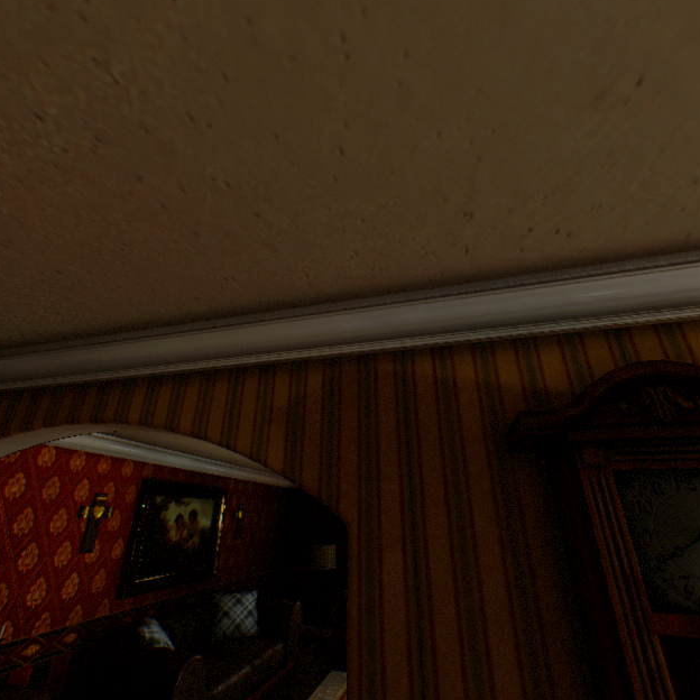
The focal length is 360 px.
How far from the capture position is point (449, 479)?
51.7 inches

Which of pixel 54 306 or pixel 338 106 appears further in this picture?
pixel 54 306

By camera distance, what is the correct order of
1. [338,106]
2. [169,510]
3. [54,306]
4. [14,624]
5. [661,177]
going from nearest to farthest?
[338,106] → [661,177] → [54,306] → [14,624] → [169,510]

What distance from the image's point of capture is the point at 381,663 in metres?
1.14

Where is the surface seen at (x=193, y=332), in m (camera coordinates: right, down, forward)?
(-0.78, -0.09, 1.79)

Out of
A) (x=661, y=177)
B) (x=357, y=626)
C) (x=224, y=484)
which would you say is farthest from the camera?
(x=224, y=484)

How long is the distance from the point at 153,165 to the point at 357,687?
1.68m

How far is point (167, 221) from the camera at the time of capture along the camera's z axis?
1.18 m

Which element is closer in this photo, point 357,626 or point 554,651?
point 554,651

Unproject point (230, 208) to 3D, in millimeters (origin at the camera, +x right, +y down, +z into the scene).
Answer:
(-375, -446, 1125)

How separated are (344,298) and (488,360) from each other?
656 mm

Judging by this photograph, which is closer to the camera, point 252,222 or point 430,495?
point 252,222

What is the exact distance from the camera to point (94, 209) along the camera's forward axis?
1131mm

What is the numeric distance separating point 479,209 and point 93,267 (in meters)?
1.44

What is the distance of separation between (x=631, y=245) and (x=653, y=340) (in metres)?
0.36

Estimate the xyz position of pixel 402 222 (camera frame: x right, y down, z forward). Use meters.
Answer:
(0.17, -0.42, 1.18)

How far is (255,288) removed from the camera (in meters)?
1.52

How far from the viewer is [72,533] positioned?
395 centimetres

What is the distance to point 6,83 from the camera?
0.80 meters

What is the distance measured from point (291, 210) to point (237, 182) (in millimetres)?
175

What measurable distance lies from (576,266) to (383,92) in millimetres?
1004

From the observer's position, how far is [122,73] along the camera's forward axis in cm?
78

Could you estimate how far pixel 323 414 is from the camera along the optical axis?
1.54 meters
